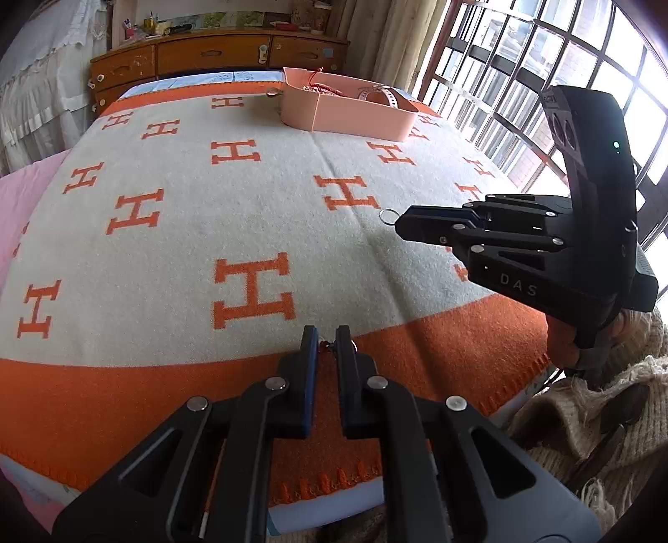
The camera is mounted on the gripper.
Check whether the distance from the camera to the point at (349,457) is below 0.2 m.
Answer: yes
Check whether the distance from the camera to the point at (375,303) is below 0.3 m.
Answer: yes
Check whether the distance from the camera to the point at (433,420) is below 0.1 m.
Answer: yes
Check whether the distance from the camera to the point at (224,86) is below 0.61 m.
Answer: yes
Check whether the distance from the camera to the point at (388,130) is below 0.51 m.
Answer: yes
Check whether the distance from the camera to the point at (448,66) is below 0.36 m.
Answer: no
